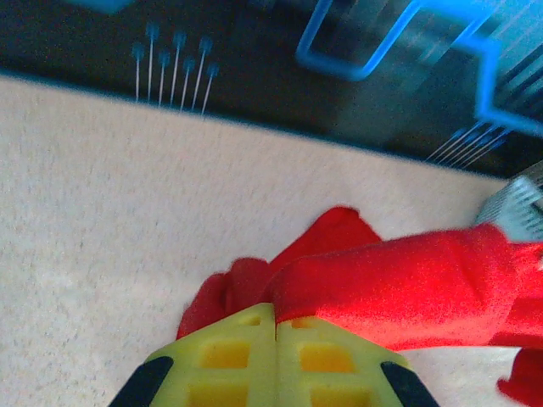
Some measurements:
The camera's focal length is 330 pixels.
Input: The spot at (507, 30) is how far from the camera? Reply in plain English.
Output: The distance between the lens and the spot at (507, 30) is 47.2 cm.
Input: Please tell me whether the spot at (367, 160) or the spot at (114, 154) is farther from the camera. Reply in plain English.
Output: Of the spot at (367, 160) and the spot at (114, 154), the one sitting further away is the spot at (367, 160).
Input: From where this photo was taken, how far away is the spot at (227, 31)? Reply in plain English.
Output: The depth of the spot at (227, 31) is 45.8 cm.
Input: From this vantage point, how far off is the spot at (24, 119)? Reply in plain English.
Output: The camera sees the spot at (24, 119) at a depth of 46.1 cm.
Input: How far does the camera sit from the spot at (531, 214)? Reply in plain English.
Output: The spot at (531, 214) has a depth from the camera of 69.4 cm.
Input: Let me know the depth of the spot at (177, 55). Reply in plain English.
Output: The spot at (177, 55) has a depth from the camera of 48.8 cm.
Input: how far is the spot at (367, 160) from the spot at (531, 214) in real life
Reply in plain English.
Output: Measured in 3D, the distance from the spot at (531, 214) to the spot at (367, 160) is 37.7 cm.
